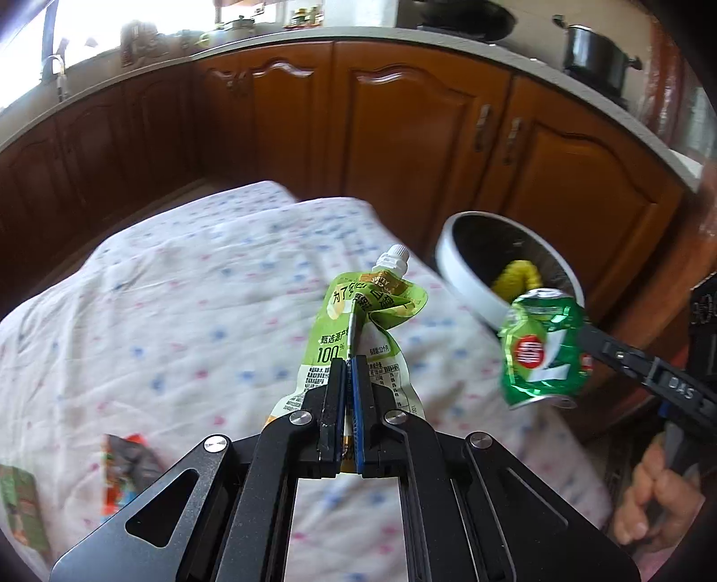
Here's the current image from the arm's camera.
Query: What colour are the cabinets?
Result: The cabinets are brown.
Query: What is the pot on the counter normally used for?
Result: Cooking food
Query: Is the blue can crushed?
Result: The can is crushed, but it is green, not blue.
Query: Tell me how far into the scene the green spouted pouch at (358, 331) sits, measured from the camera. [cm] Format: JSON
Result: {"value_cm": 13.7}
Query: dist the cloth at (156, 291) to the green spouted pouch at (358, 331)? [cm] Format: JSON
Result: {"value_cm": 21.9}
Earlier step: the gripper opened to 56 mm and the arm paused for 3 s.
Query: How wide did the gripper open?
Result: 56 mm
